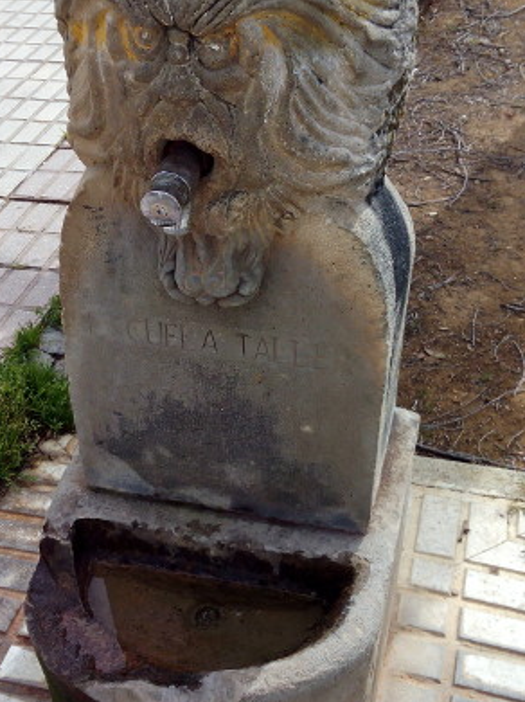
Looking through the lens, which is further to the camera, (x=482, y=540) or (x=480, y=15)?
(x=480, y=15)

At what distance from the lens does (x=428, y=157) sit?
5402 mm

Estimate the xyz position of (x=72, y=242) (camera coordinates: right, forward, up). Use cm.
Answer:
(-42, 218, 24)

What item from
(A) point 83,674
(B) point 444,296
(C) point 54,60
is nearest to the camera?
(A) point 83,674

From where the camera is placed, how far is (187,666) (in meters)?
2.43

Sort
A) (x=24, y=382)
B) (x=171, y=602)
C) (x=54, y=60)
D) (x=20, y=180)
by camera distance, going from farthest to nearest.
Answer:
(x=54, y=60) → (x=20, y=180) → (x=24, y=382) → (x=171, y=602)

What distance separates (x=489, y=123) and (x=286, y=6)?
426 centimetres

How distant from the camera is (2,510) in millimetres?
3274

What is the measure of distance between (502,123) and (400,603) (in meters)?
3.58

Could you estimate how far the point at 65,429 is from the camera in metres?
3.60

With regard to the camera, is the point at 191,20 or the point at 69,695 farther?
the point at 69,695

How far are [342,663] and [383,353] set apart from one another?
0.67 metres

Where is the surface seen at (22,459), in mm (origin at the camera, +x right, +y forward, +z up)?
(-858, 3457, -389)

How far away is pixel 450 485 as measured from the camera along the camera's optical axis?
10.8ft

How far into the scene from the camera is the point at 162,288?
7.10 ft

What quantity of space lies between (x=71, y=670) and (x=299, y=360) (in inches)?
33.3

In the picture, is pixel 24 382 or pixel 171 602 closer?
pixel 171 602

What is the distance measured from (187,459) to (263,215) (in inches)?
30.8

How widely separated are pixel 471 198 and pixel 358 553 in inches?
121

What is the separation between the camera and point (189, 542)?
2.45m

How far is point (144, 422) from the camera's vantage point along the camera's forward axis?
2.43 m

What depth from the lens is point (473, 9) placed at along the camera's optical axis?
23.0ft

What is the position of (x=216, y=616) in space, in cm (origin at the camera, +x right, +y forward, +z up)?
(-12, 249, -68)
